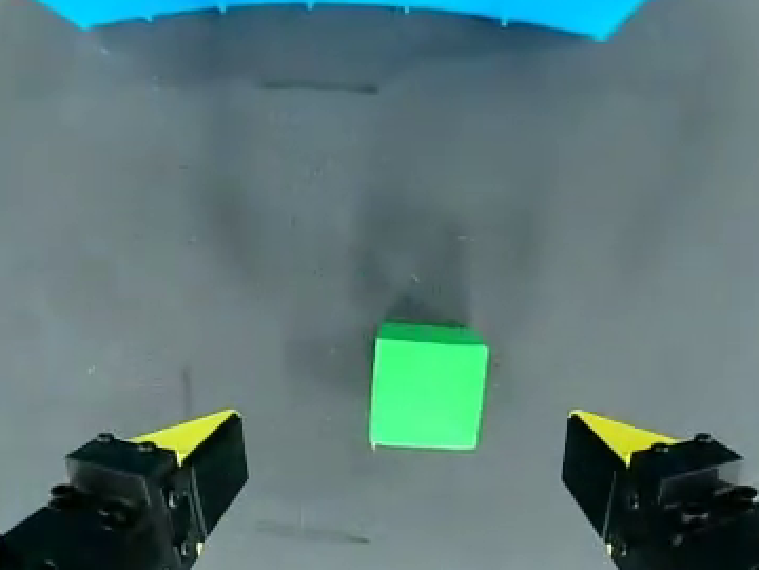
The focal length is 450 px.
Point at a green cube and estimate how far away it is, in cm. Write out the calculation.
Location: (429, 393)
Edge pixels: (374, 383), (483, 392)
Span in the image = √((483 - 374)² + (392 - 383)²) = 109 px
Physical span ≈ 2.8 cm
Depth = focal length · physical span / span in the image = 450 · 2.8 / 109 = 11.6 cm
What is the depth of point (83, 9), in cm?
11.3
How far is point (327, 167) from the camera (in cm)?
13.5
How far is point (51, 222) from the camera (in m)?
0.13
